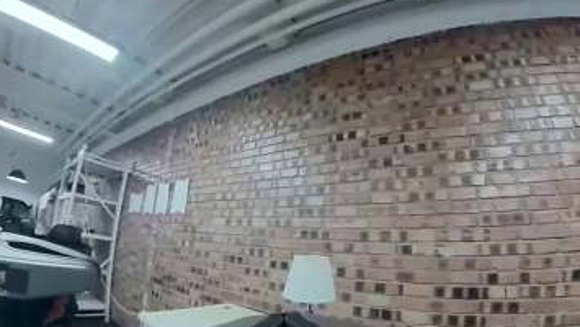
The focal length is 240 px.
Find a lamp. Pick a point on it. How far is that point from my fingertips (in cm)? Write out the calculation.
Where the fingertips would meet: pixel (268, 309), depth ≈ 10.7 cm
Lamp: pixel (309, 278), depth ≈ 91.0 cm
Forward = object depth − fingertip depth = 91.0 − 10.7 = 80.3 cm
Right of the fingertips ≈ 10.4 cm
Down from the fingertips ≈ 27.1 cm
Straight-line distance = √(forward² + right² + down²) = √(80.3² + 10.4² + 27.1²) = 85.4 cm
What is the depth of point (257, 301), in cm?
138.6
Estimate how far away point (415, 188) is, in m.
1.07
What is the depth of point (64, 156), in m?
4.10
